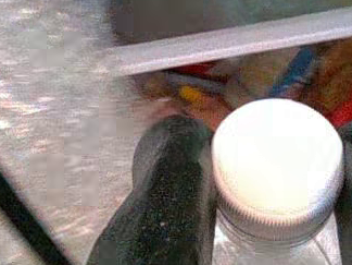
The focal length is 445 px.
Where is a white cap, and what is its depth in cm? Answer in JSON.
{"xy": [277, 166], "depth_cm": 8.7}
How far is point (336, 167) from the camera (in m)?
0.09
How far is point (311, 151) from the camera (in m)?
0.09
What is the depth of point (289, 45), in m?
0.31
